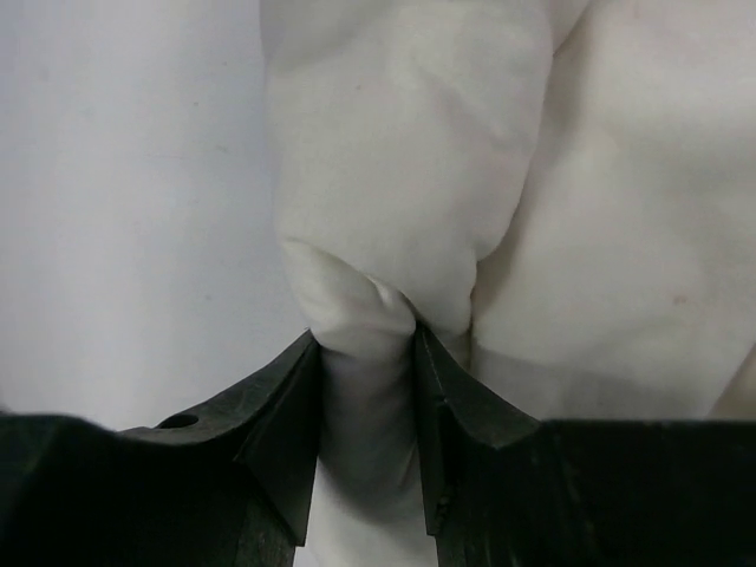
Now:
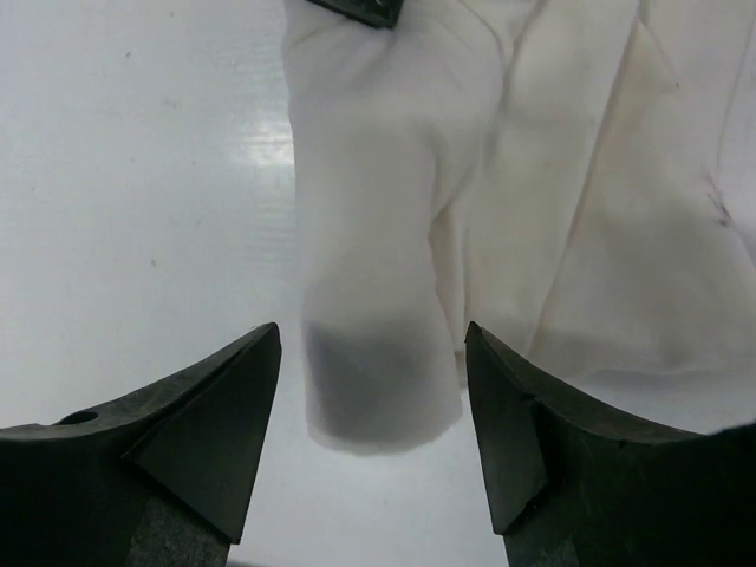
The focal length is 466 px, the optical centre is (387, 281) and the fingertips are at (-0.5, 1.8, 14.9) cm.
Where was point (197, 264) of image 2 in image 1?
[240, 300]
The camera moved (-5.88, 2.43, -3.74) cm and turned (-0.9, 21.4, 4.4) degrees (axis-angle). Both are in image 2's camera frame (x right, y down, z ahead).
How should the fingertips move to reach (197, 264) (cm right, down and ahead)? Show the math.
Same point in image 1: (240, 300)
Lens distortion: small
With the camera's turn undone = (240, 300) rotated by (0.9, -21.4, -4.4) degrees = (14, 318)
Disparity in x = 14 - 197 = -183 px
Pixels from centre = 14 - 387 = -373 px
Depth = (focal length · move right - pixels from centre · move ahead) / disparity = (466 · (-5.88) - (-373) · (-3.74)) / (-183) = (-2740.08 - 1395.02) / (-183) = -4135.1 / (-183) = 22.6 cm
Right of the camera = (x - centre x) · depth / focal length = (197 - 387) · 22.6 / 466 = -9.2 cm
Down from the camera = (y - centre y) · depth / focal length = (264 - 281) · 22.6 / 466 = -0.8 cm
From the fingertips = (right, down, depth) - fingertips = (-9.2, -0.8, 22.6) - (-0.5, 1.8, 14.9) = (-8.7, -2.6, 7.7) cm
Between the fingers? no
